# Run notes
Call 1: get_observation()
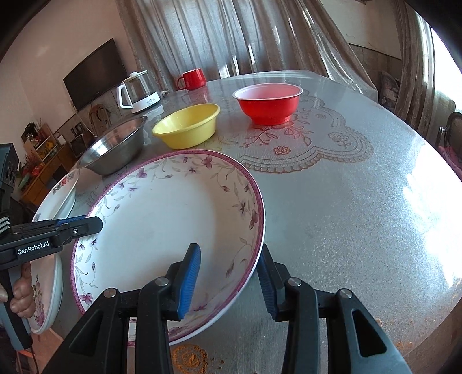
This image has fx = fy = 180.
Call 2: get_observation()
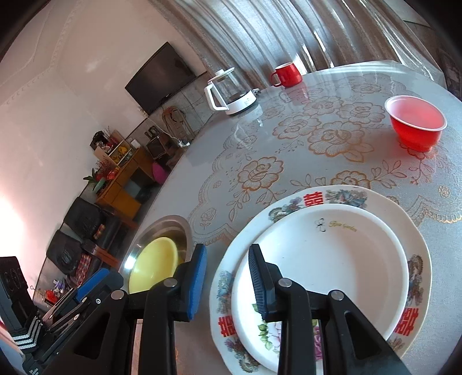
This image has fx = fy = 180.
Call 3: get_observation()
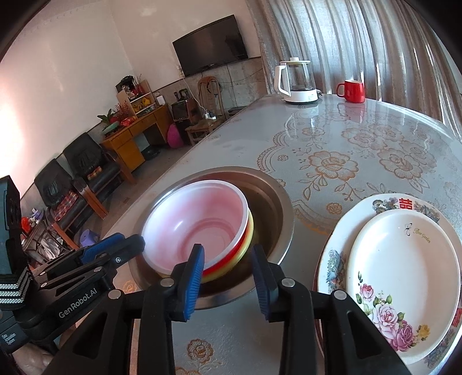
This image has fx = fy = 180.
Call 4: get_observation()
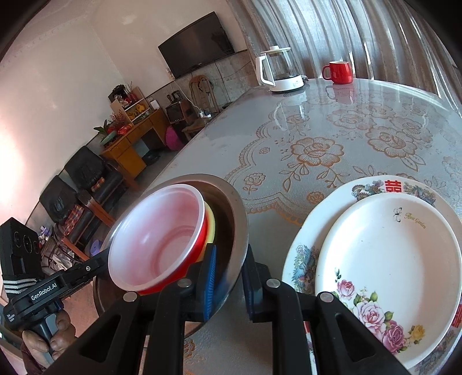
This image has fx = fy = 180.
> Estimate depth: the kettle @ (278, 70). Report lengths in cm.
47.4 cm
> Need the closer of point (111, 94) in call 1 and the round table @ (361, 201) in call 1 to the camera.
The round table @ (361, 201) in call 1
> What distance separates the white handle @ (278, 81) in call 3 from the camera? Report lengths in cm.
47.9 cm
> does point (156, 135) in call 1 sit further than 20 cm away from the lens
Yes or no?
Yes
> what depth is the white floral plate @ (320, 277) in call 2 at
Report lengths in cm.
13.7 cm
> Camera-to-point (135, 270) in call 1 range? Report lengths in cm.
13.7 cm
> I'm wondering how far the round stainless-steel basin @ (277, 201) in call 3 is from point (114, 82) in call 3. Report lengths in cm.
341.4 cm
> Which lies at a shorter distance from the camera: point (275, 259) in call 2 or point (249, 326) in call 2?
Point (249, 326) in call 2
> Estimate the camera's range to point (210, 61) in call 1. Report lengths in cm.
136.9 cm
